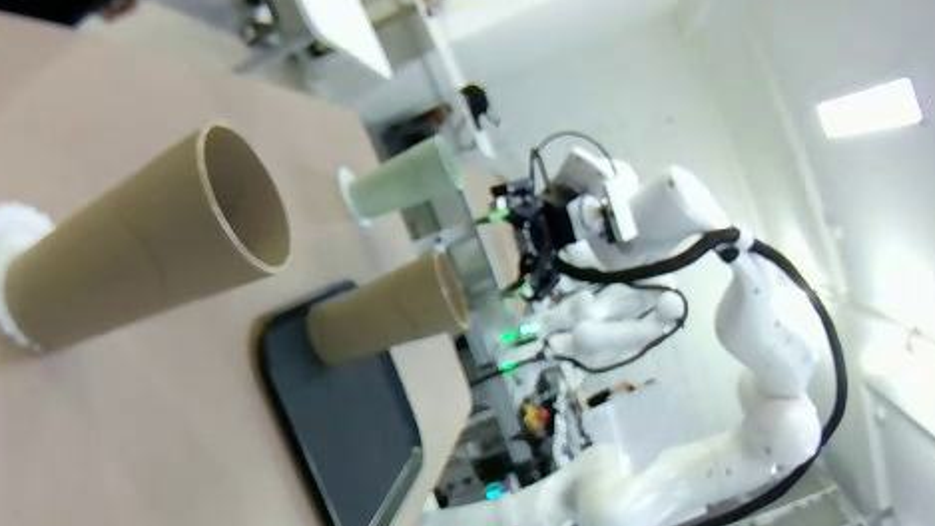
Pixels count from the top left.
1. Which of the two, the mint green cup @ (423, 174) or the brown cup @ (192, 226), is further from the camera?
Probably the mint green cup.
